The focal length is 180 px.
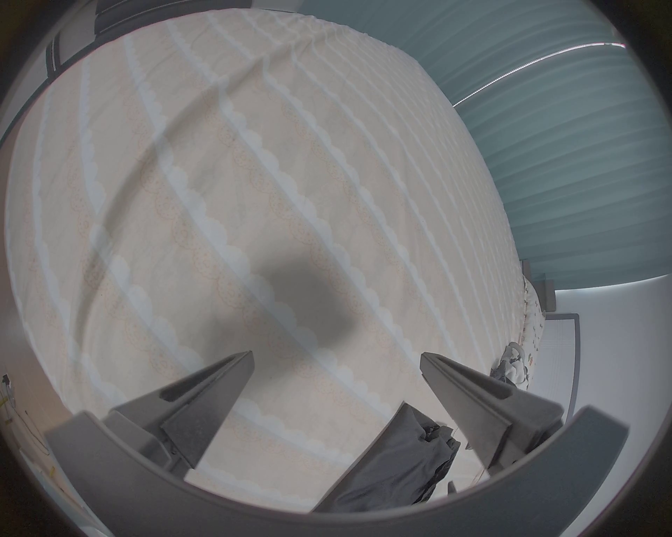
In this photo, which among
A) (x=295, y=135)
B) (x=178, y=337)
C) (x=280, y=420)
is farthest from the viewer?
(x=295, y=135)

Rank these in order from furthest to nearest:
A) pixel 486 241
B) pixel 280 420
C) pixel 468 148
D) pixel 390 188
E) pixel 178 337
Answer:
pixel 468 148 > pixel 486 241 > pixel 390 188 > pixel 280 420 > pixel 178 337

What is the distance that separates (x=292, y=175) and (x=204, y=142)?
0.088m

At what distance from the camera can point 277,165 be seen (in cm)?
15.3

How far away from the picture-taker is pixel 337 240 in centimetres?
17.7

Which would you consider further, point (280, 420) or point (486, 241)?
point (486, 241)

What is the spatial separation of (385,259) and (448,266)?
161 millimetres

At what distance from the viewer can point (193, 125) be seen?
11.3 cm

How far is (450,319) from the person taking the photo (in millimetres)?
276

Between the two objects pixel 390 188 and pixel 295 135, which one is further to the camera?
pixel 390 188

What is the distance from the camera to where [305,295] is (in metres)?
0.155

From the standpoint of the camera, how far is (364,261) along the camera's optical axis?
19.1 cm

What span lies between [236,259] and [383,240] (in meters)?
0.157

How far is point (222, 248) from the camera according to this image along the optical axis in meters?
0.125

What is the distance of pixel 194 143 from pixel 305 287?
0.165 meters

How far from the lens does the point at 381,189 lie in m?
0.218

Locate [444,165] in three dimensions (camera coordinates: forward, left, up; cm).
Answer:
(34.7, -25.5, 24.0)

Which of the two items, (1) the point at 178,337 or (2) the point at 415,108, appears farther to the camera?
(2) the point at 415,108

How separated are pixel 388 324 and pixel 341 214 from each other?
0.133 m

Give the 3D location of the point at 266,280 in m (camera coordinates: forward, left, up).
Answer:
(0.140, 0.054, -0.009)

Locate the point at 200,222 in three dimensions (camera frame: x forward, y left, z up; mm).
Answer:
(118, 103, 35)

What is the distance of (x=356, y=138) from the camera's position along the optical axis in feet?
0.687

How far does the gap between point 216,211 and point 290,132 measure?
11.7 centimetres
